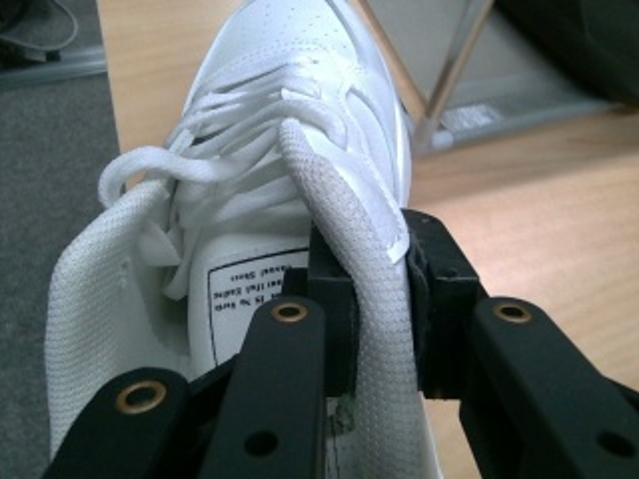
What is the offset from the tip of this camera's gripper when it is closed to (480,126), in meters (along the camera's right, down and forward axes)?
(0.089, -0.073, 0.160)

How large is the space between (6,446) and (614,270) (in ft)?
3.092

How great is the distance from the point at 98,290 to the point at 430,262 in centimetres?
7.0

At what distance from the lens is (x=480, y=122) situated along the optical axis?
0.274 meters

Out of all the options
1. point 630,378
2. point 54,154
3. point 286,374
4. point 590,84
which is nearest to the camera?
point 286,374

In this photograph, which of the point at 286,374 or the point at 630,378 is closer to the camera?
the point at 286,374

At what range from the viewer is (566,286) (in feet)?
0.777

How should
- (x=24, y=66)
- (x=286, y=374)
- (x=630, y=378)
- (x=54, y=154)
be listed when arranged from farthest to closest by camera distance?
(x=24, y=66), (x=54, y=154), (x=630, y=378), (x=286, y=374)

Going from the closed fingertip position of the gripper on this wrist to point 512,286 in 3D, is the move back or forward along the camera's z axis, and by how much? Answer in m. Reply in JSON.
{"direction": "forward", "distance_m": 0.122}

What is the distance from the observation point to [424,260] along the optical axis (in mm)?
86

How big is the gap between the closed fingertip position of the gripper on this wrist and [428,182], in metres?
0.160

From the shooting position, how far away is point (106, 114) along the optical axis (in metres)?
1.089

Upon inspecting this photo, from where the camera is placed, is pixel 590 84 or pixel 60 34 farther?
pixel 60 34

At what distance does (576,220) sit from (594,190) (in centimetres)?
3.0

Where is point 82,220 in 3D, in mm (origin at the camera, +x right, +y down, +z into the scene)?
(-518, -42, 958)

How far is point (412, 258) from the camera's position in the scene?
0.294 ft

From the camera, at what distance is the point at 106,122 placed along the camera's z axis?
107.9 cm

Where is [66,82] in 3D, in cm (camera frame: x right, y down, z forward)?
(-64.9, -40.3, 112.2)

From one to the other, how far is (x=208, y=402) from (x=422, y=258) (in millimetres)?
48

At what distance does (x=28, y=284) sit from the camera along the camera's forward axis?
0.885m

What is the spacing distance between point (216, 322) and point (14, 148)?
1.171 metres

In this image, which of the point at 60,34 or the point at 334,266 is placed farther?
the point at 60,34

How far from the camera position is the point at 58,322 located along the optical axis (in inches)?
3.54

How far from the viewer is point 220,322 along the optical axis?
0.334 feet

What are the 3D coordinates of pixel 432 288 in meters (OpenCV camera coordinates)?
(0.021, 0.009, 0.079)

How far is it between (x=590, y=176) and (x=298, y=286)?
10.31 inches

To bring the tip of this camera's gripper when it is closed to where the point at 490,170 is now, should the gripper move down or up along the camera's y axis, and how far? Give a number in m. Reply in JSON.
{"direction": "up", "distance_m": 0.045}
